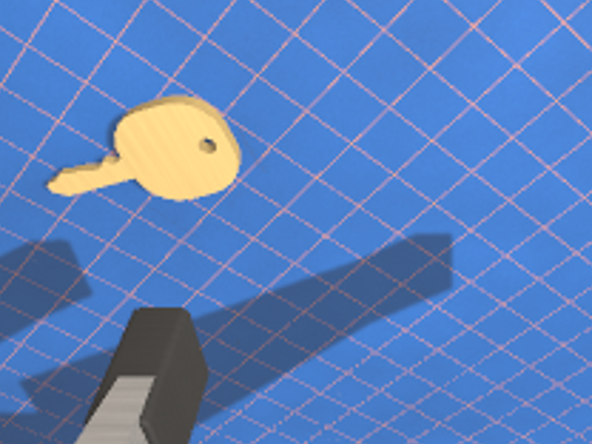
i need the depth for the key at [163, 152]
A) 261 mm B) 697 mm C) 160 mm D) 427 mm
C
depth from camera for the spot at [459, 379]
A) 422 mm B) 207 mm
B
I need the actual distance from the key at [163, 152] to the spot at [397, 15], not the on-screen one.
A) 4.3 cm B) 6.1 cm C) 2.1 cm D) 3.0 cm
B
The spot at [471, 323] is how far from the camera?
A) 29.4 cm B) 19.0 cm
B
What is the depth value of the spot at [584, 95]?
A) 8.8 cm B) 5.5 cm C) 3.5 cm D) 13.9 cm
D
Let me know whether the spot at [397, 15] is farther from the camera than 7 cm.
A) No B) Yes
B
